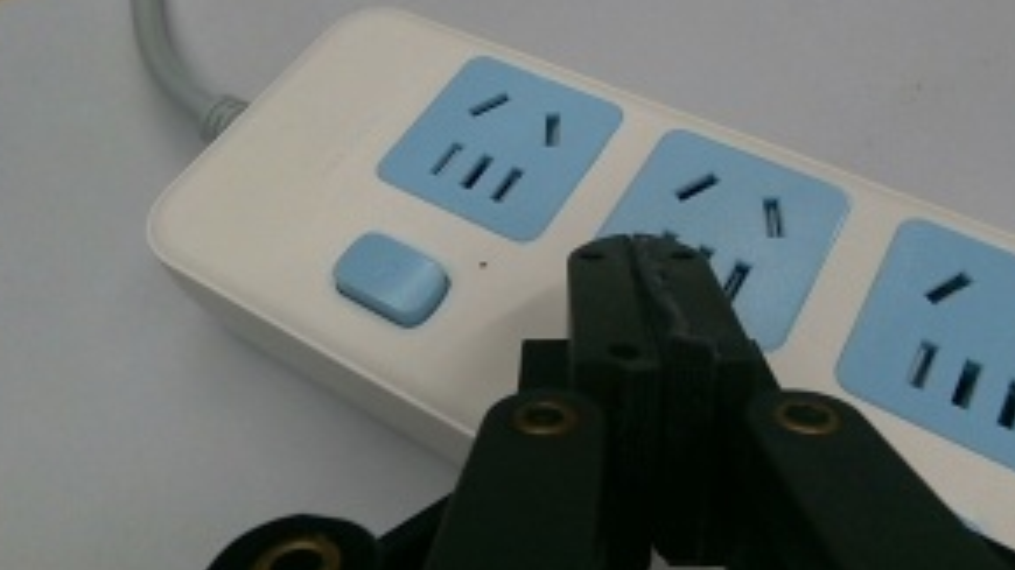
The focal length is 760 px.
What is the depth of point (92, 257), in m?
0.166
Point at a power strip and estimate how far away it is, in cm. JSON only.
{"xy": [379, 218], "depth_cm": 12.9}
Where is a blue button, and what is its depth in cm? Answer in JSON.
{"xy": [390, 274], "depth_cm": 12.1}
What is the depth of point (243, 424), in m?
0.143
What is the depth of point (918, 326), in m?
0.111
